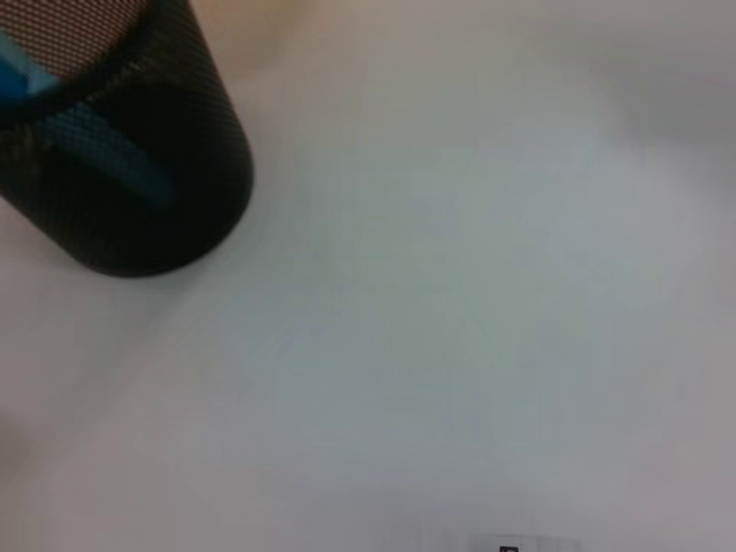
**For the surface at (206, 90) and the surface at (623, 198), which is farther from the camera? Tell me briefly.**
the surface at (623, 198)

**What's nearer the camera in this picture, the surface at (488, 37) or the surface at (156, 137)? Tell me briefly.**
Should be the surface at (156, 137).

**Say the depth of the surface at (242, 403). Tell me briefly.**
About 230 mm from the camera.

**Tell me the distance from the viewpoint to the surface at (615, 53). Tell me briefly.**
Close to 266 mm.

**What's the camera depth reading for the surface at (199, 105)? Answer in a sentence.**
I'd say 207 mm.

